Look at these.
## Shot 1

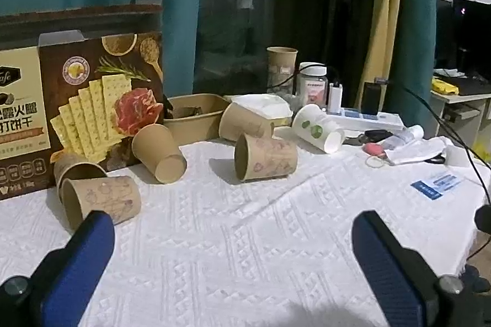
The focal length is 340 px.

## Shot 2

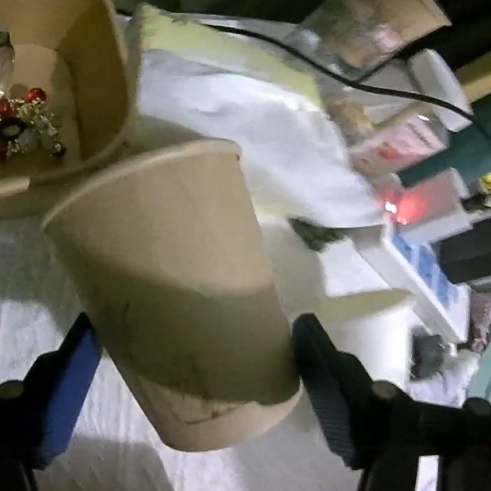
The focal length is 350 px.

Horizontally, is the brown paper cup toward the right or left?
Left
